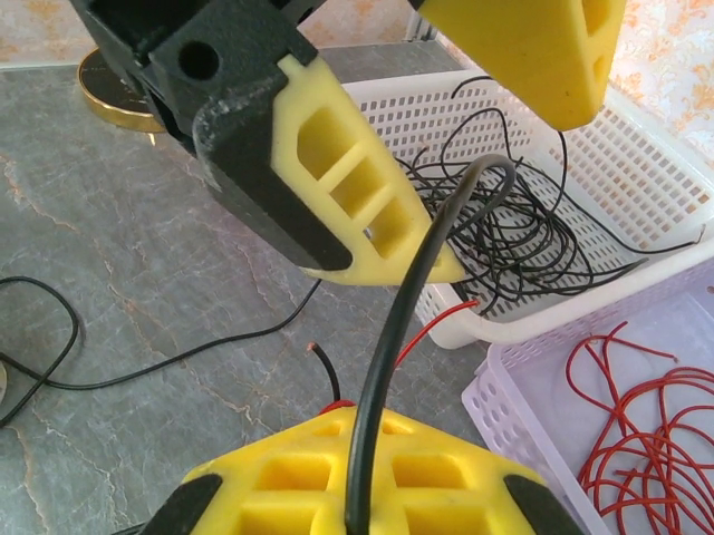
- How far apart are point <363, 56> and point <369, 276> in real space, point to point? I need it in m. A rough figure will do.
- The distance is about 0.61 meters.
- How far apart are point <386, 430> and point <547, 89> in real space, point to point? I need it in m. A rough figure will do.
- The distance is about 0.11 meters.
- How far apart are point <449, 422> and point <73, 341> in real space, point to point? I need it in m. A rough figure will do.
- The distance is about 0.28 meters.
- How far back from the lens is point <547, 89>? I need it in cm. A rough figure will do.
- 13 centimeters, roughly.
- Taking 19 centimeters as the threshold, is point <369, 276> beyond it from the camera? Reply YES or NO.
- NO
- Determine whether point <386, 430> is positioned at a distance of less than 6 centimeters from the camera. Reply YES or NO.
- NO
